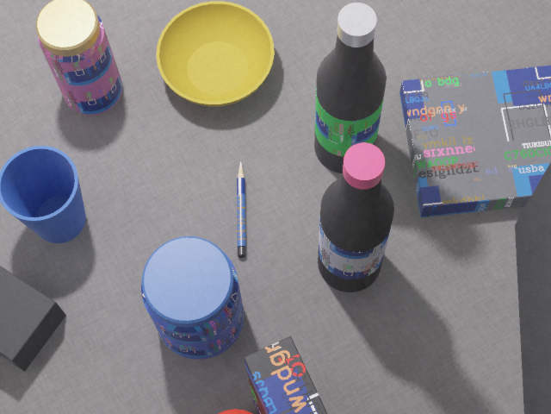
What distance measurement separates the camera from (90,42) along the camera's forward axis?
0.903 meters

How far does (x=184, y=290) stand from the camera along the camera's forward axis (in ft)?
2.689

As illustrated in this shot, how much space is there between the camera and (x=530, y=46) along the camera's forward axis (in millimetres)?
1032

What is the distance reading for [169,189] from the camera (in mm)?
983

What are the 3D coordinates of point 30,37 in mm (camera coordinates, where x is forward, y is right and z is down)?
(1049, -254, -176)

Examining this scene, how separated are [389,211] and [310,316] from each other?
16.8cm

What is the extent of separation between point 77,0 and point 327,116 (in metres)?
0.249

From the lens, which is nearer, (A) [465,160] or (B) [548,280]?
(B) [548,280]

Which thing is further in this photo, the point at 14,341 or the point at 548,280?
the point at 14,341

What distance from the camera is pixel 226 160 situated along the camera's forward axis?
3.256 ft

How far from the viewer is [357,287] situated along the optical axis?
929 millimetres

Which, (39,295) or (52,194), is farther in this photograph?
(52,194)

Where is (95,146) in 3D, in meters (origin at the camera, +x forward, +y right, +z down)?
(1.001, -0.178, -0.060)

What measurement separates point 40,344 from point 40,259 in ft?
0.284

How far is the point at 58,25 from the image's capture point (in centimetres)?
90.1

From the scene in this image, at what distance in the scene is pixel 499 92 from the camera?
982mm

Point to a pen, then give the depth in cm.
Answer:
[241,214], 96.3 cm

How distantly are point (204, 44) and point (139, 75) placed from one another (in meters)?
0.073
